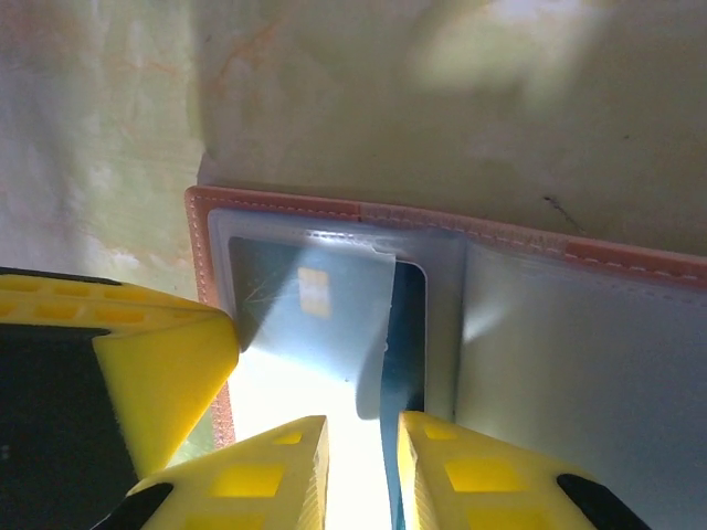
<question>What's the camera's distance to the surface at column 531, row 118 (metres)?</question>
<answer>0.072 metres or so.</answer>
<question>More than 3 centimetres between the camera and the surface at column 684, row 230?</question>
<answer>Yes</answer>
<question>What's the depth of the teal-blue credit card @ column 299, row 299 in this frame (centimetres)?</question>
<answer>I'd estimate 10.2 centimetres.</answer>
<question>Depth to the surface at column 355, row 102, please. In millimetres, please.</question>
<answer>89 millimetres, roughly.</answer>
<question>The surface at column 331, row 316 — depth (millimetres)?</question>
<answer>It's about 99 millimetres away.</answer>
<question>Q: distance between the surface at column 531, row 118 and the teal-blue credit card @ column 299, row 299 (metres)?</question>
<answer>Roughly 0.062 metres.</answer>
